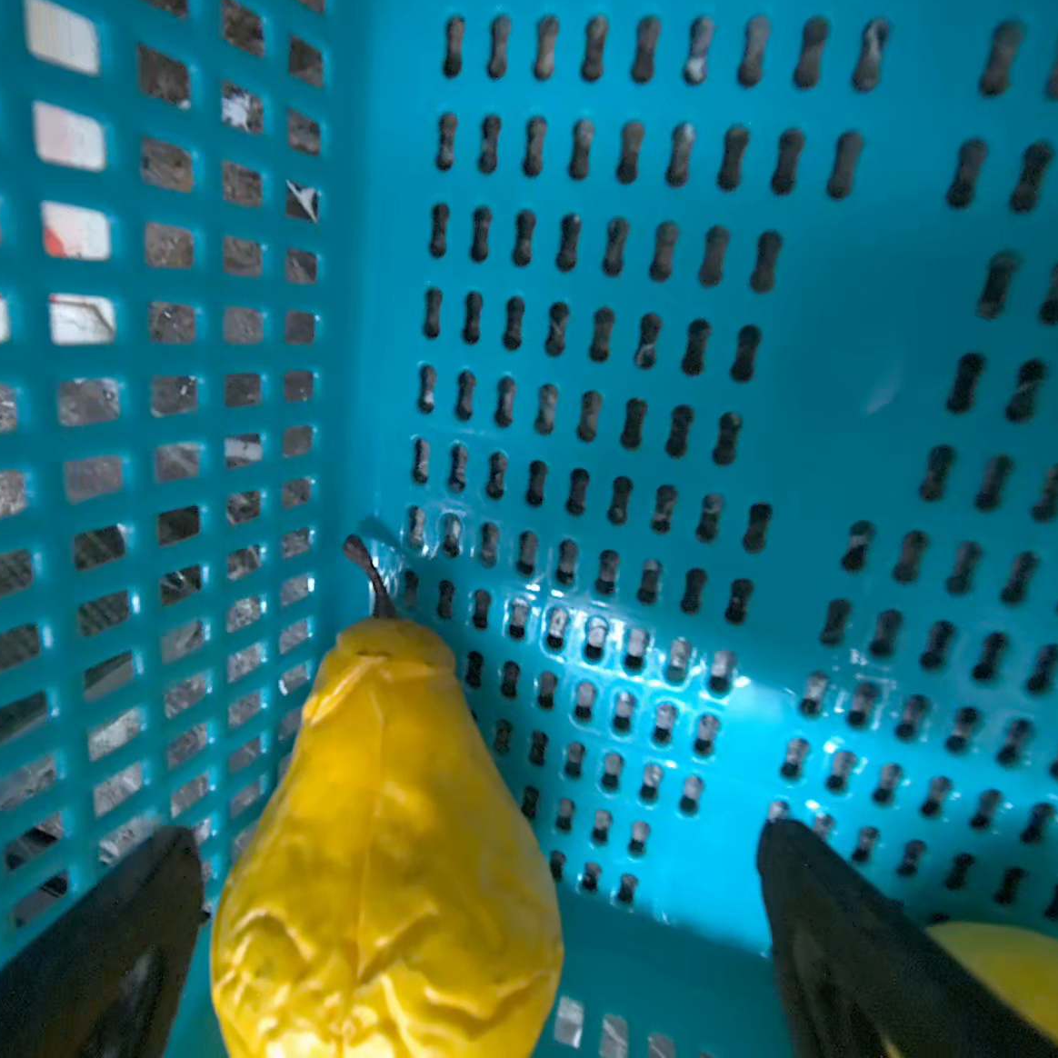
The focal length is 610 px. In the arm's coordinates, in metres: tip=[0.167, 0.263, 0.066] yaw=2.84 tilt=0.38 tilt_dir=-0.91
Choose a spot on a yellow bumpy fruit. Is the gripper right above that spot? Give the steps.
Yellow bumpy fruit: pixel (387, 919)
Where the gripper would land: (544, 681)
Error right in the image ≈ -0.016 m
Error up in the image ≈ -0.016 m
Image right, in the arm's axes = (cos(yaw), sin(yaw)) = (cos(2.84), sin(2.84)) = (-0.955, 0.297)
Image up, in the arm's axes = (-sin(yaw), cos(yaw)) = (-0.297, -0.955)
Move = error right × image right + error up × image up = -0.016 × (-0.955, 0.297) + (-0.016) × (-0.297, -0.955) = (0.020, 0.011) m
Goal = tip + move = (0.167, 0.263) + (0.020, 0.011) = (0.187, 0.274) m
Length of the move = √(0.020² + 0.011²) = 0.023 m
Lined up (within 0.02 m)? 0.023 ≥ 0.02, so no
